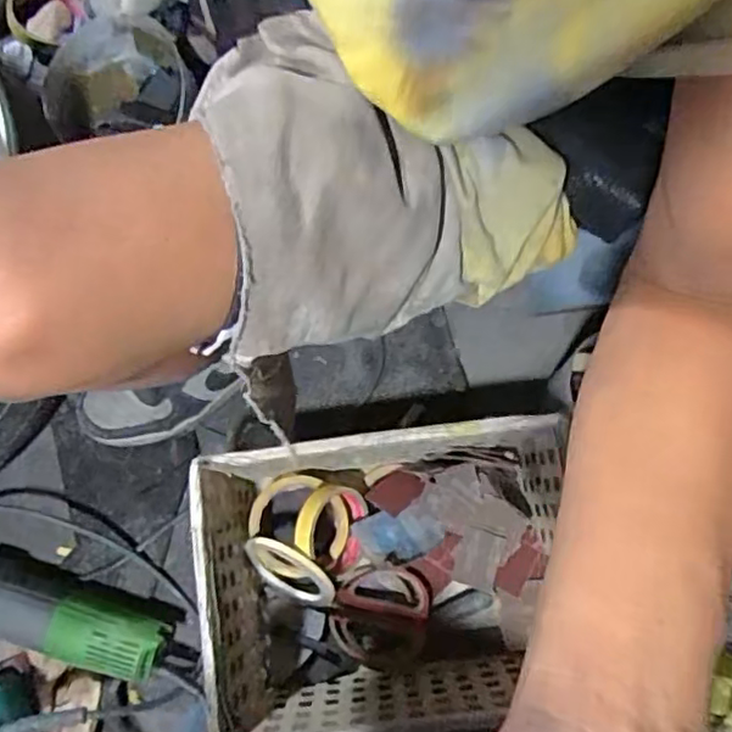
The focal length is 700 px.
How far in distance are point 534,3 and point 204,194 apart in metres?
0.16

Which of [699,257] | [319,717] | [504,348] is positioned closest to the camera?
[699,257]

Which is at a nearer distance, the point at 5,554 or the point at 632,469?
the point at 632,469

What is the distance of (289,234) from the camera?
0.34 m

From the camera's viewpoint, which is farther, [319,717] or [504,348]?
[504,348]

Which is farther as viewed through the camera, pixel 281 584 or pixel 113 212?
pixel 281 584

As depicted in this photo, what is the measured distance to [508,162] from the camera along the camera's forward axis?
15.45 inches

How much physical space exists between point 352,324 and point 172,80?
487 millimetres

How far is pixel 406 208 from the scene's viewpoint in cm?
37.2

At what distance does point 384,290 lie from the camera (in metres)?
0.41

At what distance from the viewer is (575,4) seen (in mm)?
234

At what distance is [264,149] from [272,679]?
0.54m

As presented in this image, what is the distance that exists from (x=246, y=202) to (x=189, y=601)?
51.7 centimetres

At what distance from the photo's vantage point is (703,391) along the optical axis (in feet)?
0.96

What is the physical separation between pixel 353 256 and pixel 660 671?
24.0cm

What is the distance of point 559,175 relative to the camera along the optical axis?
406 mm

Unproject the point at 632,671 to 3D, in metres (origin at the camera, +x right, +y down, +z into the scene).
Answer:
(0.086, 0.099, 0.232)

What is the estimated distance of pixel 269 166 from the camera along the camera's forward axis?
0.33m

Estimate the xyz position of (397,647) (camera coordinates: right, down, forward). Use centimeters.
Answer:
(3.1, 27.6, 69.2)

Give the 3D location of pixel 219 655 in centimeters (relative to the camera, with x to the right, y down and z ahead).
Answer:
(-12.0, 23.8, 57.4)

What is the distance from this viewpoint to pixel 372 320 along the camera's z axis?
16.52 inches

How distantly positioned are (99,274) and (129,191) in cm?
4.3

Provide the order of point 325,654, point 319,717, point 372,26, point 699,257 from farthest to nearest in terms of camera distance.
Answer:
1. point 325,654
2. point 319,717
3. point 372,26
4. point 699,257
